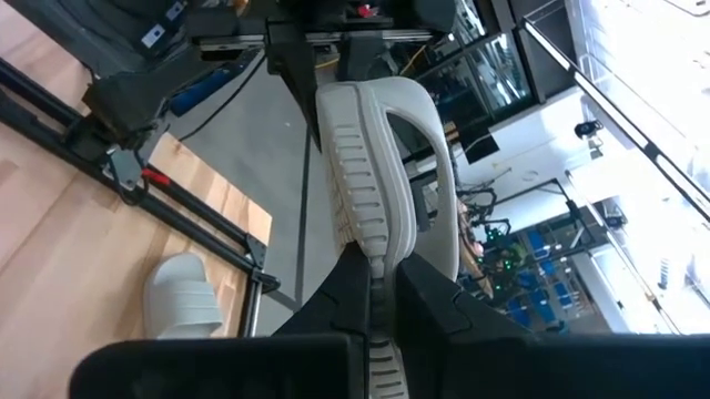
Input: I want the one farther from the camera, the spot at (511, 111) or the spot at (693, 191). Use a full sentence.
Output: Between the spot at (511, 111) and the spot at (693, 191), the more distant from the lens is the spot at (511, 111).
Input: Find the depth of the spot at (464, 92). Roughly is fine. Use a full sentence.
Output: The distance from the camera to the spot at (464, 92) is 4731mm.
Input: Could you estimate how far the spot at (138, 308) is from the camera? Roughly is fine. Use a full sentence.
Output: The z-distance from the camera to the spot at (138, 308) is 518mm.
Input: Which is closer: the spot at (393, 167), the spot at (138, 233)? Use a full sentence.
Output: In the comparison between the spot at (393, 167) and the spot at (138, 233), the closer to the camera is the spot at (393, 167).
Input: What depth does the camera see the spot at (114, 268) at? Roughly is fine. Use a full sentence.
Output: The spot at (114, 268) has a depth from the camera of 512mm.
Input: Let me check the distance from the spot at (464, 92) to the spot at (511, 111). Roughly is fine. Use a full sentence.
Output: The spot at (511, 111) lies at a distance from the spot at (464, 92) of about 654mm.
Input: In the actual world, the spot at (393, 167) is how far from the spot at (114, 268)? Roughly is fine. Use a full sentence.
Output: Measured point to point, the spot at (393, 167) and the spot at (114, 268) are 551mm apart.
